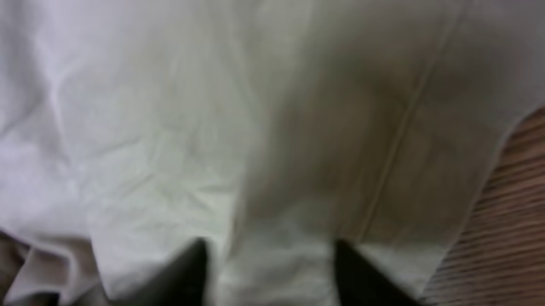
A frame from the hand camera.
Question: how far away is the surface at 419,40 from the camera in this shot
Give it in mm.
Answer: I'd estimate 83 mm.

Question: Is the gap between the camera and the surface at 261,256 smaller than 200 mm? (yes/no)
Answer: yes

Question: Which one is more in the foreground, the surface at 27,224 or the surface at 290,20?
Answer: the surface at 290,20

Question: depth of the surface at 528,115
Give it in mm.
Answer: Close to 81 mm.

